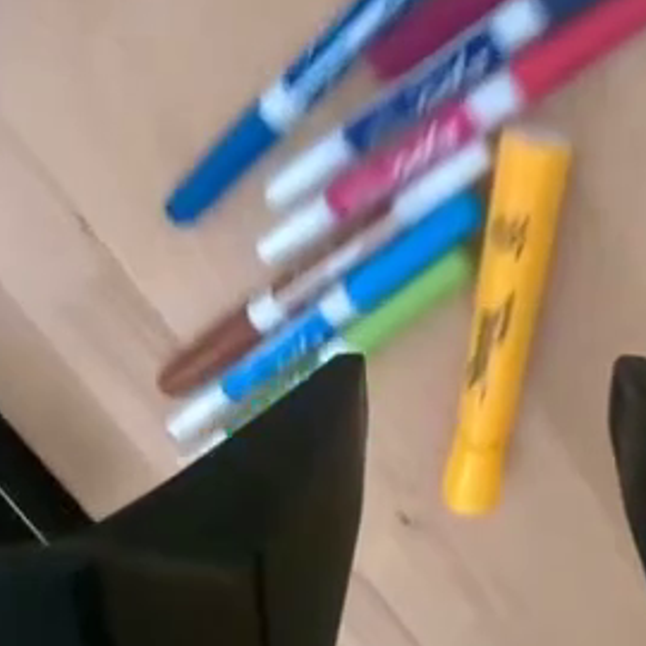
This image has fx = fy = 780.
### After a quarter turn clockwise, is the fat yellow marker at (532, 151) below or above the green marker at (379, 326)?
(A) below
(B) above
(A)

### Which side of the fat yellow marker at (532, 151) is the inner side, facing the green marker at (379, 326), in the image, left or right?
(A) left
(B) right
(A)

